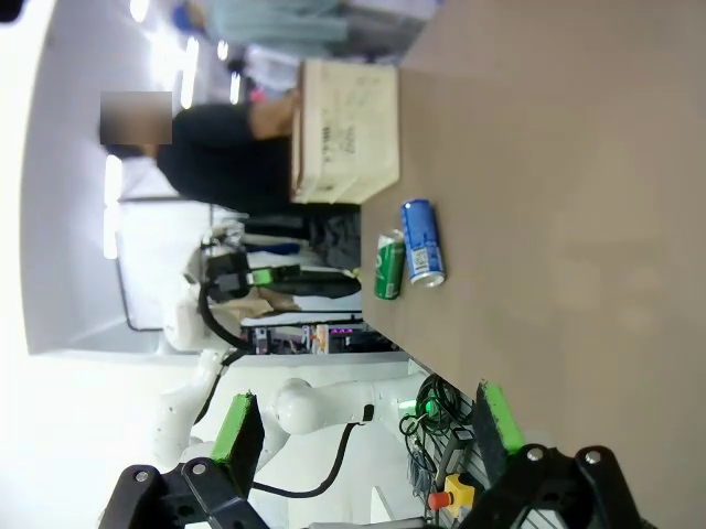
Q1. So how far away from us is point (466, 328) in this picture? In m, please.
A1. 0.52 meters.

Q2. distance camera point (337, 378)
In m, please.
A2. 2.09 meters.

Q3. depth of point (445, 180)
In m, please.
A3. 0.59 meters.

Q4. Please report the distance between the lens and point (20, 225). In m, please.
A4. 1.55 meters.

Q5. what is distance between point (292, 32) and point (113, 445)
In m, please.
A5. 2.12 meters.

